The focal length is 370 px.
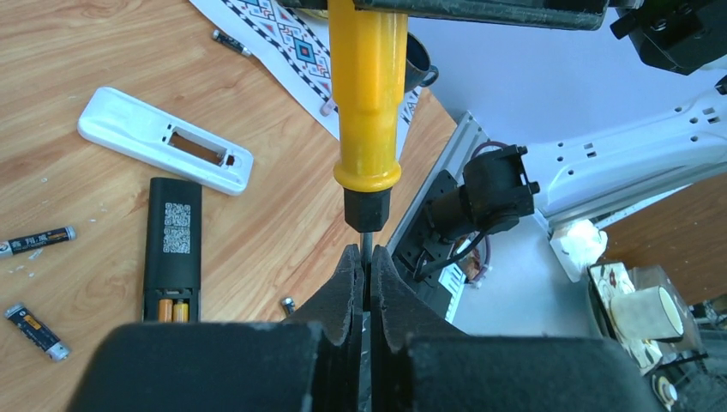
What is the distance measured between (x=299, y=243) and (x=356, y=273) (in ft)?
0.881

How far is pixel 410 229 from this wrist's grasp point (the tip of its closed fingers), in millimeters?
330

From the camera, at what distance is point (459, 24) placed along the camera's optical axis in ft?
2.088

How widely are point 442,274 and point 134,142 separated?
1.224 ft

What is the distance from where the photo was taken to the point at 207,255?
310mm

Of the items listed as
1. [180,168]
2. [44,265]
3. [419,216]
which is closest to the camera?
[44,265]

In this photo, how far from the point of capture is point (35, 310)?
0.753 feet

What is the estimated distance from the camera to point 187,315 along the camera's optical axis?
27.2cm

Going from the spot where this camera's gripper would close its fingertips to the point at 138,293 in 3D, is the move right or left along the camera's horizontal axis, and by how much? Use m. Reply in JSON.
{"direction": "left", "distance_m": 0.167}

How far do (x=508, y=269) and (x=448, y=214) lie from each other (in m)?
0.203

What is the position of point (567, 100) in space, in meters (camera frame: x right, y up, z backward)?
(0.348, 0.192, -0.650)

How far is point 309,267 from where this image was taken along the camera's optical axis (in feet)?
1.214

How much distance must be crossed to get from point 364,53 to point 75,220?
27.8 centimetres

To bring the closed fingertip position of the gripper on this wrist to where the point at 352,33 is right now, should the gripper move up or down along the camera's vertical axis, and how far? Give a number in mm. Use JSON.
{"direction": "up", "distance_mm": 54}

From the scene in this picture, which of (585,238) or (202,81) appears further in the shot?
(585,238)

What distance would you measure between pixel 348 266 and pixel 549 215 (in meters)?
0.756

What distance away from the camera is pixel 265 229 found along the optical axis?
1.161 ft

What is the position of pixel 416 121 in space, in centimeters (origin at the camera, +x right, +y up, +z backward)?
(7.5, 14.2, -59.9)

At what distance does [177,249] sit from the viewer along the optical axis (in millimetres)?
281

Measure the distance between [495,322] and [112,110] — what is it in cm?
50.7

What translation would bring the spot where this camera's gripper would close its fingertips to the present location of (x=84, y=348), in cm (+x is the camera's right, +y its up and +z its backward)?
(-18.4, -7.3, -8.8)

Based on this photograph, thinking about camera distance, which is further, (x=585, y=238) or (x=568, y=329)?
(x=585, y=238)

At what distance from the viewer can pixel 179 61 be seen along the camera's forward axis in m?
0.361

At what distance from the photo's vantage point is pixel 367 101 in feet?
0.284

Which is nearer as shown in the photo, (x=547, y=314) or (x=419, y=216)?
(x=419, y=216)

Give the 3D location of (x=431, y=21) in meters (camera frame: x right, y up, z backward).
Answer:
(0.109, 0.333, -0.651)

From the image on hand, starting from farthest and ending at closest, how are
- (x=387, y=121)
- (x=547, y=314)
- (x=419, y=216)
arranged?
(x=547, y=314) → (x=419, y=216) → (x=387, y=121)
